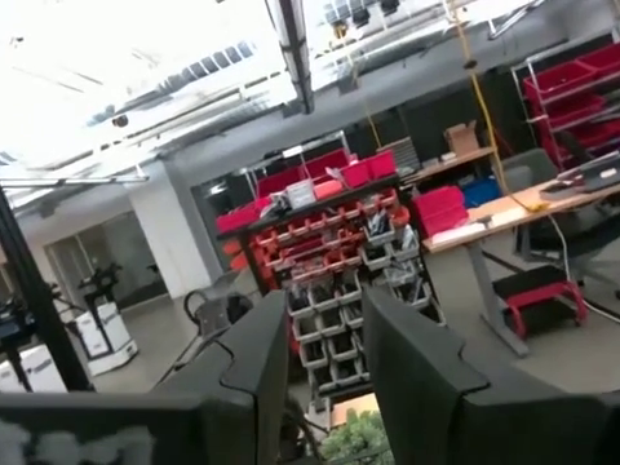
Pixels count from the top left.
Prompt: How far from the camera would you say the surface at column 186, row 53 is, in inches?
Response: 159.1 in or so.

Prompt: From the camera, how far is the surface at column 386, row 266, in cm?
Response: Looks like 236.3 cm.

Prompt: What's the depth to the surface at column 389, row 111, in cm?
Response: Around 505.0 cm.

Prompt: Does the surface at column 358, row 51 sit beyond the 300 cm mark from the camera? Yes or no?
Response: Yes.

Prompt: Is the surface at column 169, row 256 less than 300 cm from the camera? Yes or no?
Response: No.

